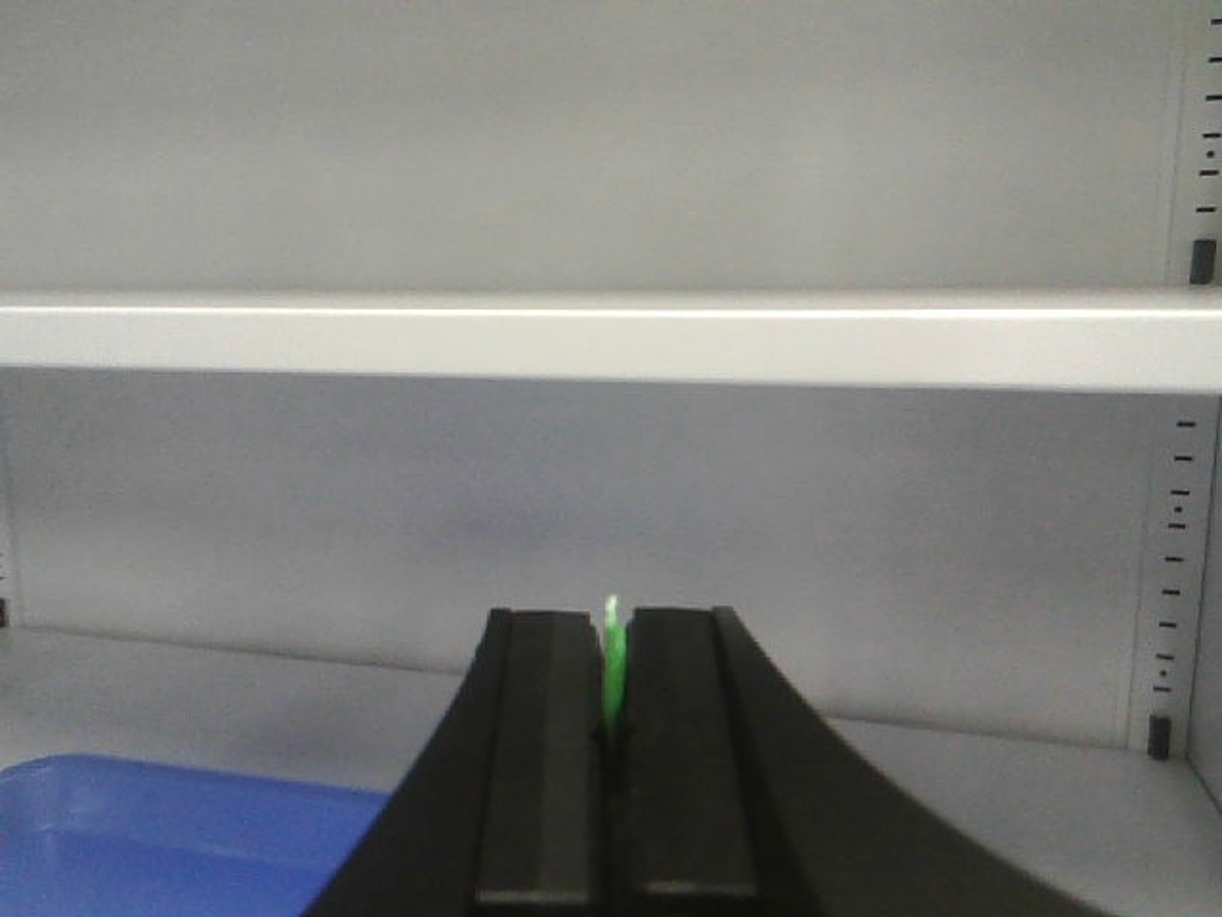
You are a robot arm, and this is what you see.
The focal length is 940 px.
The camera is 302 mm above the shelf.
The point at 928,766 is 0 mm above the shelf.
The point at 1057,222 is 306 mm above the shelf.
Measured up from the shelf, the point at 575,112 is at 380 mm.
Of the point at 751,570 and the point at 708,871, the point at 708,871 is higher.
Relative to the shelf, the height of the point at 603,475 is 148 mm.
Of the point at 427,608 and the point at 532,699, the point at 427,608 is lower.
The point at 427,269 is 282 mm above the shelf.
